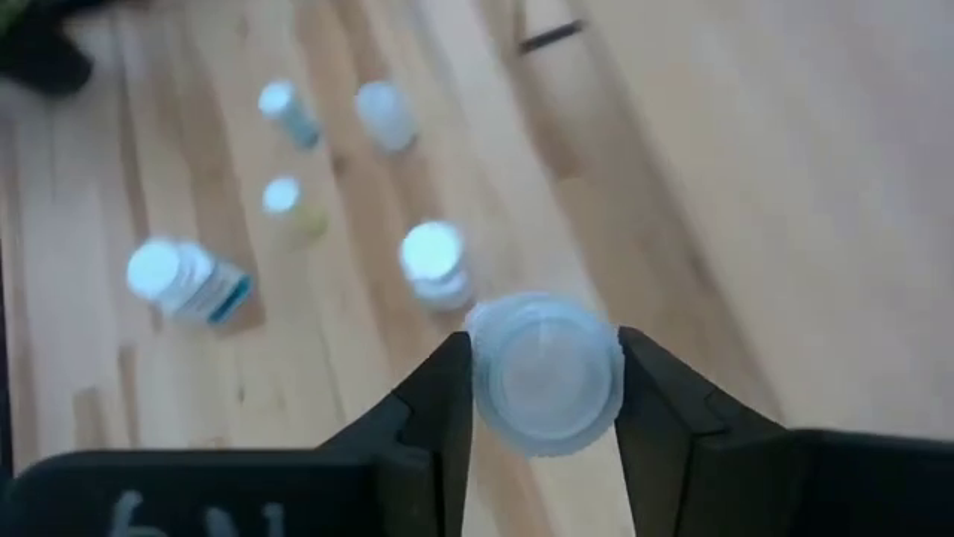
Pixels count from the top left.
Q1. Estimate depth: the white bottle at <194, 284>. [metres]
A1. The white bottle at <194, 284> is at a depth of 0.350 m.

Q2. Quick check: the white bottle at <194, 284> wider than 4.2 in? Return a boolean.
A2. False

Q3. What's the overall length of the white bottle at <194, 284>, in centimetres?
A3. The estimate for the length of the white bottle at <194, 284> is 8.4 cm.

